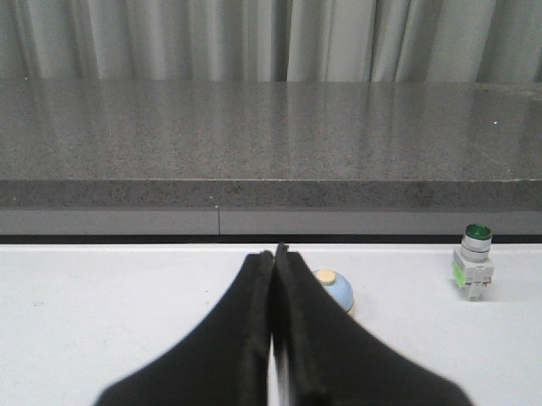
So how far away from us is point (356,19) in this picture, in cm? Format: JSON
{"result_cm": 103.8}

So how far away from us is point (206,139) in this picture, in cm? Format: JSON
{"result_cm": 66.6}

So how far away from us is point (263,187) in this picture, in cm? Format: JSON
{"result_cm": 52.2}

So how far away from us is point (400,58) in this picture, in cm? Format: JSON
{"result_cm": 109.2}

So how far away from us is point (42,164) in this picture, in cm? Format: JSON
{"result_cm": 56.5}

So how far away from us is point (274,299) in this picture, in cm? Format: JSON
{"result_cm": 10.7}

